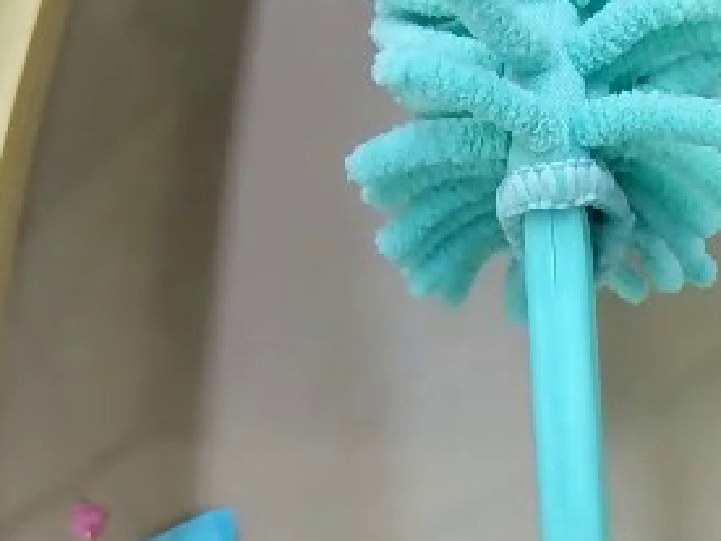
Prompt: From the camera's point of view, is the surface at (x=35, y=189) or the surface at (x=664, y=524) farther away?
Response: surface at (x=35, y=189)

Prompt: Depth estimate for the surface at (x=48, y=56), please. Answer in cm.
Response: 31.0

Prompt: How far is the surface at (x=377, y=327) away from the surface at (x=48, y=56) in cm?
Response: 17.3

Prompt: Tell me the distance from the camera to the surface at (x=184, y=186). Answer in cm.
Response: 46.0

